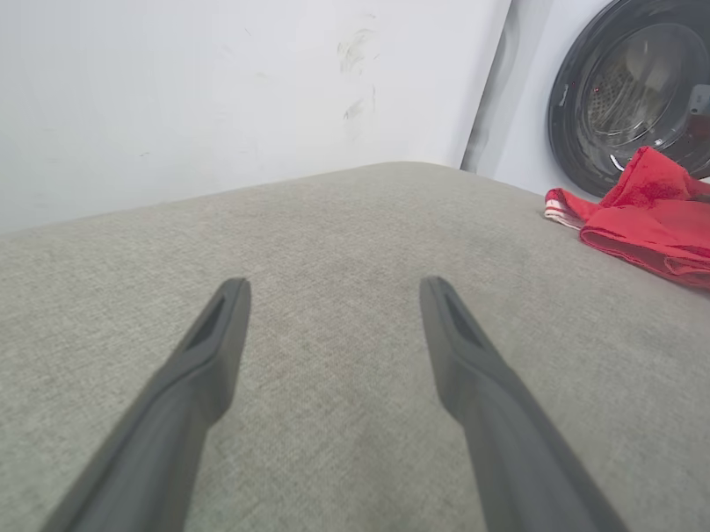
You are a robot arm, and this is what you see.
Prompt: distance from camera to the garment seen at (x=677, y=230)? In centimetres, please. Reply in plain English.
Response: From where the picture was taken, the garment seen at (x=677, y=230) is about 34.3 cm away.

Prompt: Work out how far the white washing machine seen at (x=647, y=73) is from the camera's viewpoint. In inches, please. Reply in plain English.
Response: The z-distance from the camera to the white washing machine seen at (x=647, y=73) is 38.1 in.

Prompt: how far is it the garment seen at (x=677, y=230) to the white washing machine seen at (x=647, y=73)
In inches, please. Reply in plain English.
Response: Measured in 3D, the distance from the garment seen at (x=677, y=230) to the white washing machine seen at (x=647, y=73) is 33.7 in.

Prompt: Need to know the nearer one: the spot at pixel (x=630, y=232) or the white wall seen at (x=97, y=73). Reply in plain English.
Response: Of the spot at pixel (x=630, y=232) and the white wall seen at (x=97, y=73), the one in front from the camera's view is the spot at pixel (x=630, y=232).

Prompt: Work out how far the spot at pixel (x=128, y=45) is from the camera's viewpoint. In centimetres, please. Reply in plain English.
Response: From the lens, the spot at pixel (x=128, y=45) is about 42.6 cm away.

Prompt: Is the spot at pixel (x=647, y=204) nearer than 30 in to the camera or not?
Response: Yes

